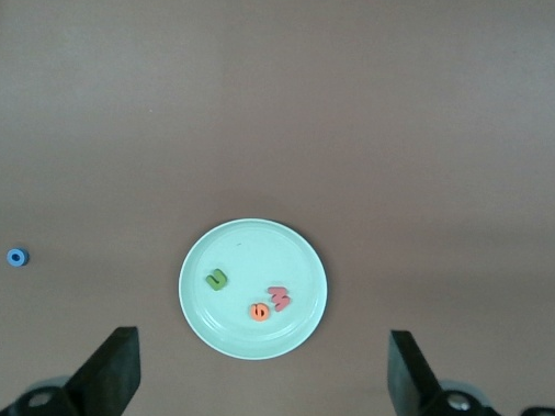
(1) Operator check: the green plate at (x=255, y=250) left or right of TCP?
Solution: left
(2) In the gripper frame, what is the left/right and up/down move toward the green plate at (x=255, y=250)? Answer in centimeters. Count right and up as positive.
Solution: -4.0, -7.7
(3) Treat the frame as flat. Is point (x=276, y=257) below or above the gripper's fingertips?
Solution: above
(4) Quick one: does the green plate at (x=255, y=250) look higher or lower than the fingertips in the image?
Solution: higher
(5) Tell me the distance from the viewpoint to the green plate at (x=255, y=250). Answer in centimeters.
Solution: 57.6
